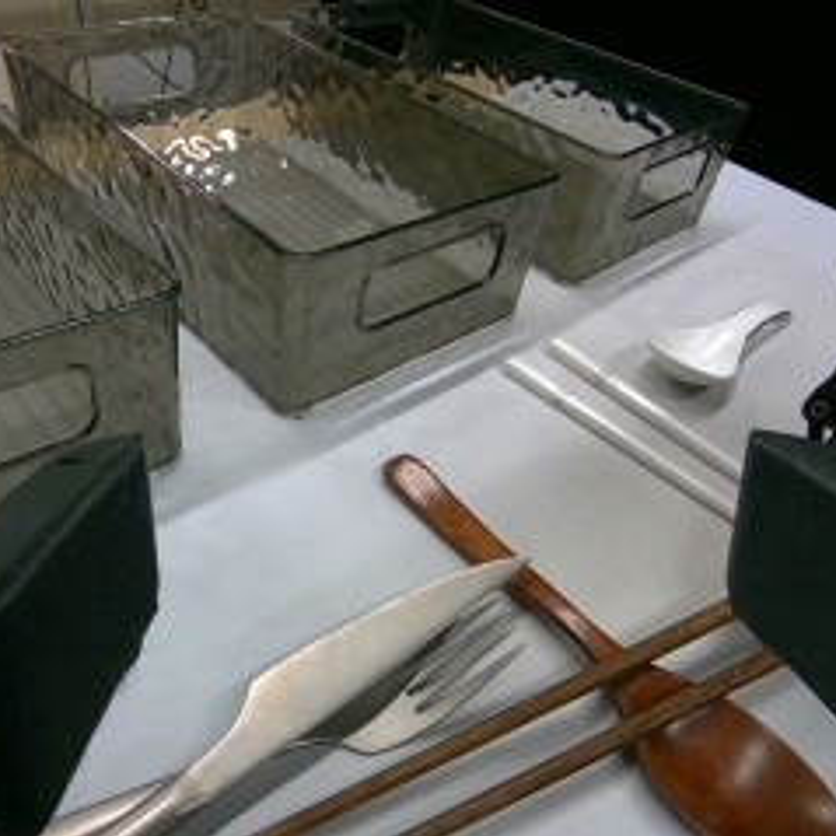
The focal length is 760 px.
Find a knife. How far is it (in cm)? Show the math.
Location: (316, 680)
Edges: (284, 657), (326, 713)
Span in pixels = √((326 - 284)² + (713 - 657)²) = 70 px
Physical span ≈ 1.9 cm
Distance = focal length × physical span / span in pixels = 760 × 1.9 / 70 = 20.6 cm
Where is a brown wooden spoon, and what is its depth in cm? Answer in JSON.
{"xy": [743, 788], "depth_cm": 20.4}
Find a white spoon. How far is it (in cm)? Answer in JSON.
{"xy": [697, 351], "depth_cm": 36.7}
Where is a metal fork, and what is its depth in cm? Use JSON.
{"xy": [431, 680], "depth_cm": 23.1}
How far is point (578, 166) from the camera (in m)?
0.385
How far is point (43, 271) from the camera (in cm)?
34.1
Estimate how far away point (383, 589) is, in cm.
25.8
